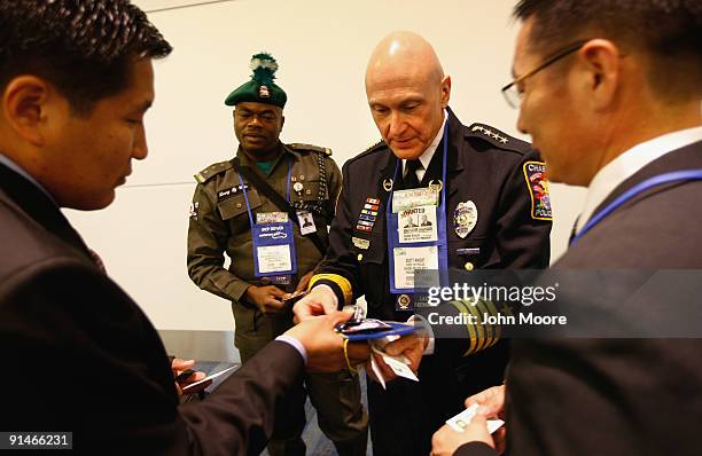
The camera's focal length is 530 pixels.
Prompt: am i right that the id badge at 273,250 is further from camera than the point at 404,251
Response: yes

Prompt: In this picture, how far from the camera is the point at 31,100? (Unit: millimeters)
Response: about 528 millimeters

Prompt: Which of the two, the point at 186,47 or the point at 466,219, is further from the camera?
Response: the point at 186,47

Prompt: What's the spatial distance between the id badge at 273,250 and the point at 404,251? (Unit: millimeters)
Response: about 498 millimeters

